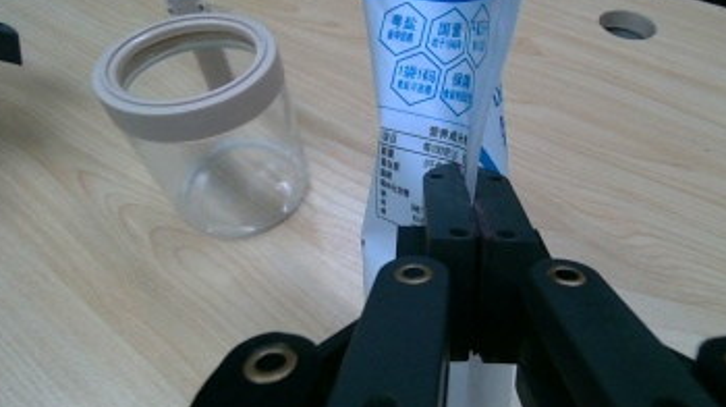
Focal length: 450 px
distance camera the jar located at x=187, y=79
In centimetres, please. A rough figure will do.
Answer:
24 cm or so.
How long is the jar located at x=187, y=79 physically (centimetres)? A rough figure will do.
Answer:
Best guess, 11 cm.
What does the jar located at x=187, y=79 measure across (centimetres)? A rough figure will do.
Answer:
Approximately 7 cm.
